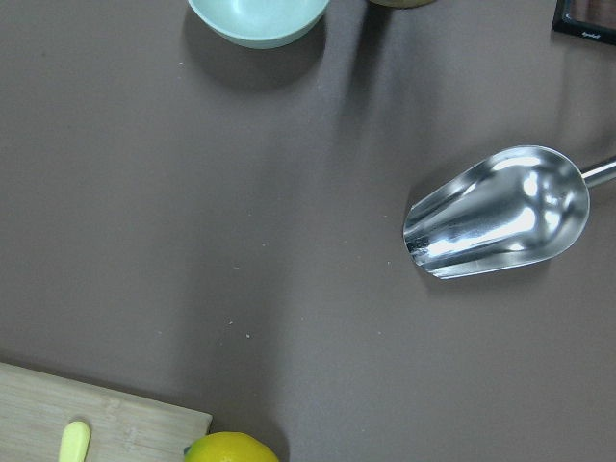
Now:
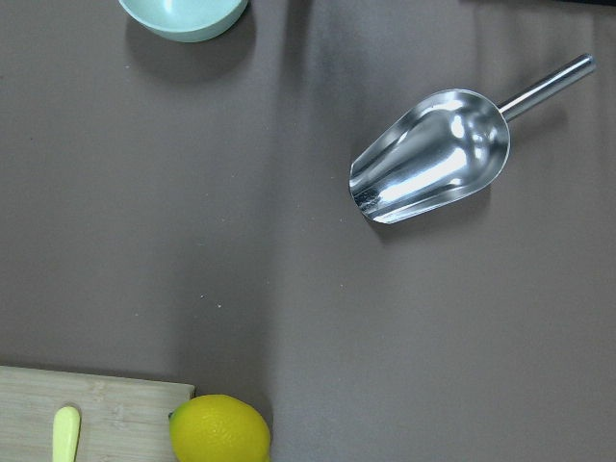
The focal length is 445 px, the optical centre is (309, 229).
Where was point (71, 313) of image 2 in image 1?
[92, 321]
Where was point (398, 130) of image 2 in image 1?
[467, 180]
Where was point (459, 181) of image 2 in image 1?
[525, 245]
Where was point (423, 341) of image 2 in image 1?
[457, 403]
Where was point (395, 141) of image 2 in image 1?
[460, 191]
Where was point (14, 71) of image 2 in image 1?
[58, 50]
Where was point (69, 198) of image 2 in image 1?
[103, 198]
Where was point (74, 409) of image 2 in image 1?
[85, 424]
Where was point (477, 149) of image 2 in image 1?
[549, 212]
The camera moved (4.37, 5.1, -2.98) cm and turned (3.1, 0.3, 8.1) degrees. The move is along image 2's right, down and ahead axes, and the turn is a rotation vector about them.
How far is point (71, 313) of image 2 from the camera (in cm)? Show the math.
In image 1: (92, 321)
Lens distortion: small
Without the rotation = (92, 321) rotated by (-3.1, -0.3, -8.1) degrees = (103, 377)
Shift in y = 377 - 313 = 64 px
Pixels from centre = 377 - 229 = 148 px
Depth = (focal length * move down - pixels from centre * move ahead) / shift = (445 * 5.1 - 148 * (-2.98)) / 64 = (2269.5 - (-441.04)) / 64 = 2710.54 / 64 = 42.4 cm
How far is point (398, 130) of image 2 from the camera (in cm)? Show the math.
In image 1: (467, 180)
Lens distortion: small
Without the rotation = (467, 180) rotated by (-3.1, -0.3, -8.1) degrees = (457, 183)
Shift in x = 457 - 398 = 59 px
Pixels from centre = 457 - 309 = 148 px
Depth = (focal length * move right - pixels from centre * move ahead) / shift = (445 * 4.37 - 148 * (-2.98)) / 59 = (1944.65 - (-441.04)) / 59 = 2385.69 / 59 = 40.4 cm
